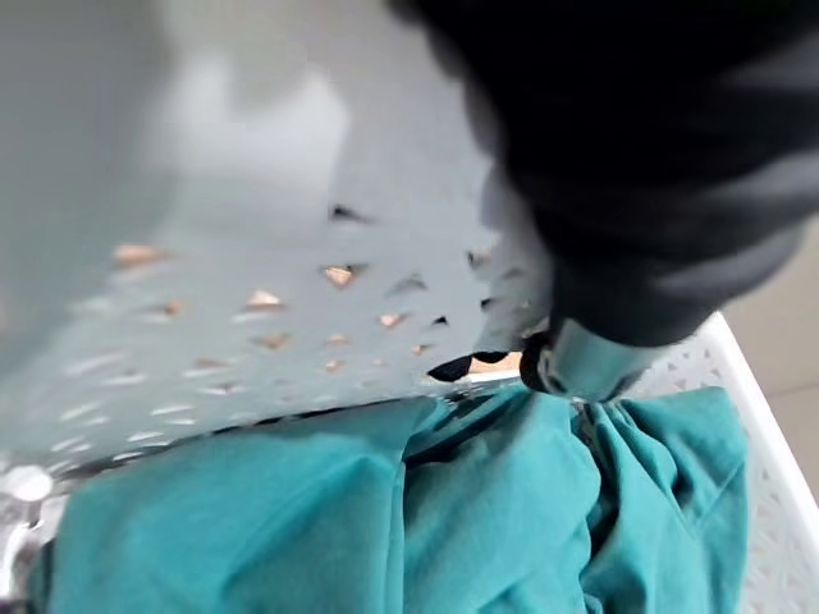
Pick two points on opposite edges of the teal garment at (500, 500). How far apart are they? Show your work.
Physical size ~ 22.4 cm
Edges: (72, 500), (746, 500)
Size in the image = 746 - 72 = 674 px
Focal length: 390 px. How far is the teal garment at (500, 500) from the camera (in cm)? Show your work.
Distance from the camera = focal length * physical size / size in the image = 390 * 22.4 / 674 = 13.0 cm
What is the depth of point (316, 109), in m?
0.040
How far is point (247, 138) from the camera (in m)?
0.041
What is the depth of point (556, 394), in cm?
9.8
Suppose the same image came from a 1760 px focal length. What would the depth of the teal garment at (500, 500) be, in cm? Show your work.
Distance from the camera = focal length * physical size / size in the image = 1760 * 22.4 / 674 = 58.5 cm
